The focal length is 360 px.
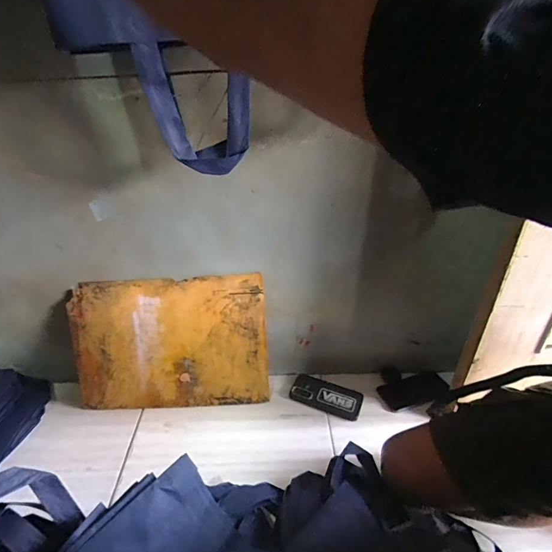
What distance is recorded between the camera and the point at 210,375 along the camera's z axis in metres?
0.77

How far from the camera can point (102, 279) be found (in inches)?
28.35

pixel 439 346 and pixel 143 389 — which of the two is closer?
pixel 143 389

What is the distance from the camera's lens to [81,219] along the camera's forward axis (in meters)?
0.66

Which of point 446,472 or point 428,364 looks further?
point 428,364

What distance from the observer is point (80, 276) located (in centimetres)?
72.0

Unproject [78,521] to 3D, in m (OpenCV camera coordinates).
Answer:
(-0.265, 0.329, 0.477)

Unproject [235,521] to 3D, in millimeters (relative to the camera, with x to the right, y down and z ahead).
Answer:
(-56, 344, 496)

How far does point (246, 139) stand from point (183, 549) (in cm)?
54.5

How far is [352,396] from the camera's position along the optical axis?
807 millimetres

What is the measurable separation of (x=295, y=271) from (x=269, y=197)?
0.17m

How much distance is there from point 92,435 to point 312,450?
0.45m

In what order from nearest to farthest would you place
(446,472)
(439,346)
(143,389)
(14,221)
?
(446,472) < (14,221) < (143,389) < (439,346)

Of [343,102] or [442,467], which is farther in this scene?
[442,467]

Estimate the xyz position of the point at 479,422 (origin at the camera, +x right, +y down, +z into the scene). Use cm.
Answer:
(31.7, 22.8, 54.7)

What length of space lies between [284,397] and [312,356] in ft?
0.38

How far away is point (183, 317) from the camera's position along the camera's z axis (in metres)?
0.74

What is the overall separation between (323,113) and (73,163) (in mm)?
557

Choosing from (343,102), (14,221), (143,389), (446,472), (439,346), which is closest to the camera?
(343,102)

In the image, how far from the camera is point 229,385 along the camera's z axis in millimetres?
777

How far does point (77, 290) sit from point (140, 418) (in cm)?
29.7

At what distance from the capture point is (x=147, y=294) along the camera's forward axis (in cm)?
72.8

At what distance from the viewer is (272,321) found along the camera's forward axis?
2.548 ft
